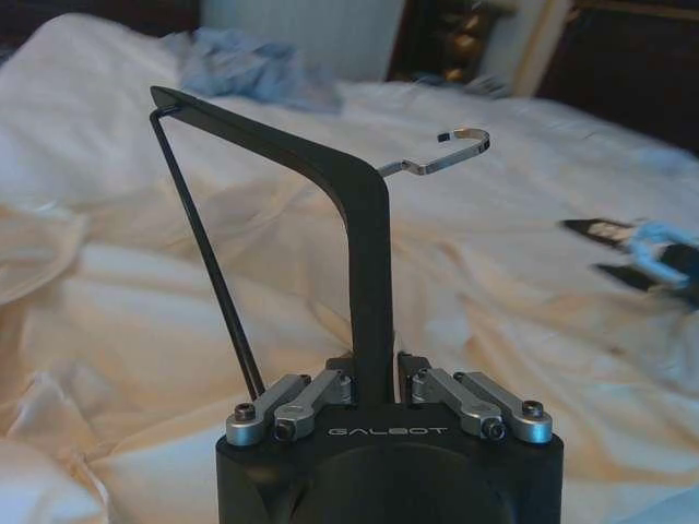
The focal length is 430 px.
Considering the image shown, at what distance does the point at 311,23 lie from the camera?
10.316 feet

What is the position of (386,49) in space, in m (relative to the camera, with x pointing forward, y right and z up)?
(3.447, 0.276, 1.765)

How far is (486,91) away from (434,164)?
5.355ft

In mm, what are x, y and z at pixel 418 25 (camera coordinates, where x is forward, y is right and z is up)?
(3283, 514, 1868)

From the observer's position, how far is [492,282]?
50.8 cm

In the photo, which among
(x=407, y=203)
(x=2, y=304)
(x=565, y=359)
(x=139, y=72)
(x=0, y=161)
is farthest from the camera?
(x=139, y=72)

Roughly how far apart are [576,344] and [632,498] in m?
0.141

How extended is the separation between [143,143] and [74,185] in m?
0.146

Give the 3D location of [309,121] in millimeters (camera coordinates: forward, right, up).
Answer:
(941, -92, 322)

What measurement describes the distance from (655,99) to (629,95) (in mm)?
113

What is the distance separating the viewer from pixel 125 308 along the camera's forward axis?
0.318 m

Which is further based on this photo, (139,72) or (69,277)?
(139,72)

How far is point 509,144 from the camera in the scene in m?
1.073

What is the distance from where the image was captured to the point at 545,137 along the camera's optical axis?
3.791ft

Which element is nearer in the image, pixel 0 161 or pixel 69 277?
pixel 69 277

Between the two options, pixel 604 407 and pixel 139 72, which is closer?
pixel 604 407

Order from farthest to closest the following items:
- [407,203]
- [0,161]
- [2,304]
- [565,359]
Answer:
[407,203] > [0,161] > [565,359] > [2,304]

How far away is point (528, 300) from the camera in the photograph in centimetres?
49.3

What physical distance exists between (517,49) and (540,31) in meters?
0.151

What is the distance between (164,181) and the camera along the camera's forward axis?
1.665ft

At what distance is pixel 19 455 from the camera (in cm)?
22.3

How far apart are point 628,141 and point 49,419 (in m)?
1.816

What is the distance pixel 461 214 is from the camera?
0.703m
